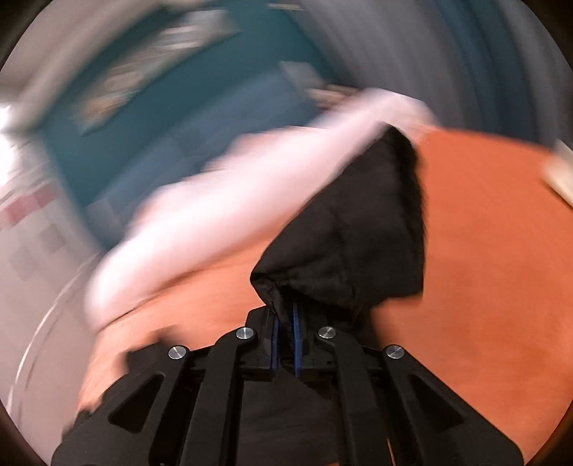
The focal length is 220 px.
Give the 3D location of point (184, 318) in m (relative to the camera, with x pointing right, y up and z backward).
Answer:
(-0.253, -0.217, -0.484)

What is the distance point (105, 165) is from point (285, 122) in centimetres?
147.4

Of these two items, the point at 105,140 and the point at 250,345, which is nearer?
the point at 250,345

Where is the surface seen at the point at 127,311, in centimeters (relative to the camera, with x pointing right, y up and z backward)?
(-69.3, -34.8, -74.2)

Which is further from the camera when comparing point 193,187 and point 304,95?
point 304,95

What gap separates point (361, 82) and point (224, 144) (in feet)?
3.749

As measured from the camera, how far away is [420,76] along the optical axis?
0.836 metres

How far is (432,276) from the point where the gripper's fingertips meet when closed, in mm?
240

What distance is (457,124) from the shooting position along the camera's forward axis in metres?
0.822

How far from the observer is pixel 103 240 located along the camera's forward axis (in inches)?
55.17

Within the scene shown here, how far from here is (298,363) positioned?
0.069m

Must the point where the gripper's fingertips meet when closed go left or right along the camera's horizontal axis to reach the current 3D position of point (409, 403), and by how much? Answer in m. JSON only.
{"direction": "right", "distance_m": 0.035}

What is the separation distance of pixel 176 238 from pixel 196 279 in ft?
0.534

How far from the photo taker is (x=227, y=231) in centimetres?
66.0

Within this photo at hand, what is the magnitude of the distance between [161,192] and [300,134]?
1.008m

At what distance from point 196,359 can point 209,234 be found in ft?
2.062

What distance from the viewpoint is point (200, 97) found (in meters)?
1.289

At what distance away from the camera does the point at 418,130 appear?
2.061 ft

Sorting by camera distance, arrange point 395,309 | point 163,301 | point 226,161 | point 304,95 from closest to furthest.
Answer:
point 395,309
point 163,301
point 226,161
point 304,95

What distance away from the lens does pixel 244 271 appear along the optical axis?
1.699 ft

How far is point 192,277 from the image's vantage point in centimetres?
64.2

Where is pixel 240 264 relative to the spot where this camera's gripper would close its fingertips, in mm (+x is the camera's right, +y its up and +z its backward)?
(-114, -45, -425)

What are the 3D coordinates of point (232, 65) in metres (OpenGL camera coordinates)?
(-0.388, 1.235, -1.255)

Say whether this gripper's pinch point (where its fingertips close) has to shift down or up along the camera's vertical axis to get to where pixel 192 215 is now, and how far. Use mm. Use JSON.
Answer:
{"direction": "up", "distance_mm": 91}

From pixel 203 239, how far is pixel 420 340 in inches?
25.01

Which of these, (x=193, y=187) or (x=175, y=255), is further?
(x=193, y=187)

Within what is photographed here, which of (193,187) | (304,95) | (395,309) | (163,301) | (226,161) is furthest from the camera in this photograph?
(304,95)
